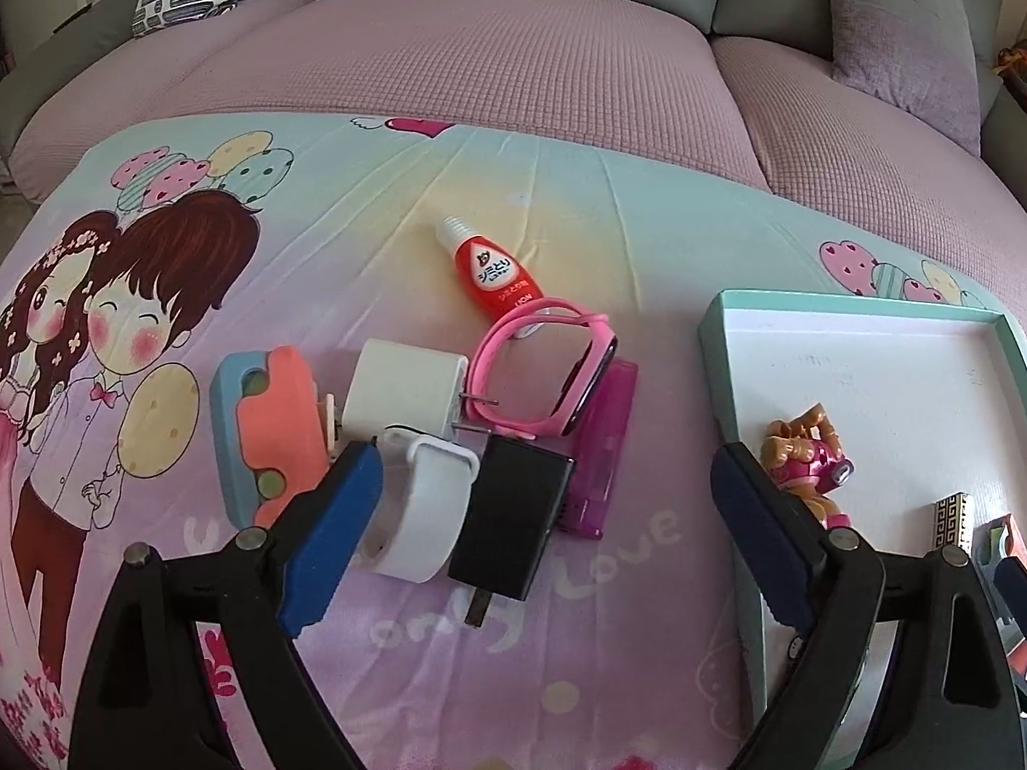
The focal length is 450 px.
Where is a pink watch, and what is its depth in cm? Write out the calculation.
Pixel: (587, 371)
Edge pixels: (484, 337), (589, 394)
Size in the image = √((589 − 484)² + (394 − 337)²) = 119 px
True size ≈ 4.9 cm
Depth = focal length × true size ÷ size in the image = 450 × 4.9 ÷ 119 = 18.5 cm
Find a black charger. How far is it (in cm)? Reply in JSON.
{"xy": [518, 486], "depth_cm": 13.4}
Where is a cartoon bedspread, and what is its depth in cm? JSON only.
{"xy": [196, 240], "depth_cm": 21.6}
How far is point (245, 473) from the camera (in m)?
0.118
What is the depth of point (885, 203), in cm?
34.5
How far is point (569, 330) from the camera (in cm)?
21.3
